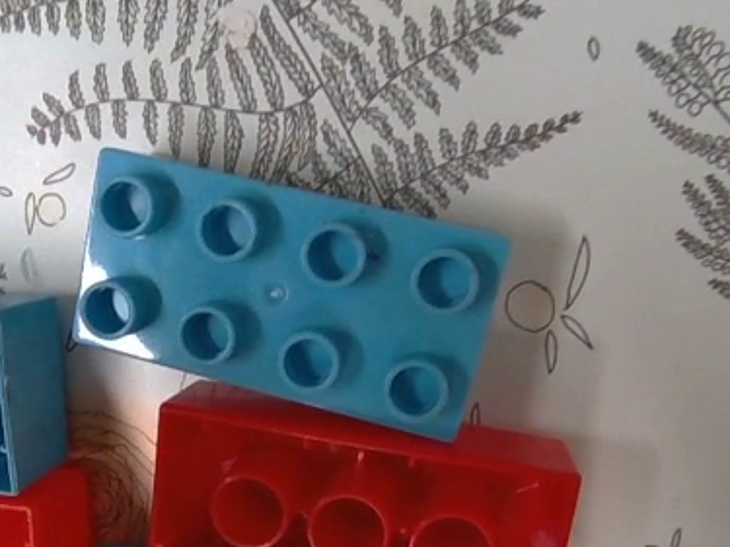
With y measured upward from the image's bottom edge, is the y of the long blue brick at pixel (x=296, y=289) greater than the y of the long red brick at pixel (x=361, y=516)?
Yes
If a scanner read this picture from top to bottom, which of the long blue brick at pixel (x=296, y=289) or the long red brick at pixel (x=361, y=516) would get scanned first?
The long blue brick
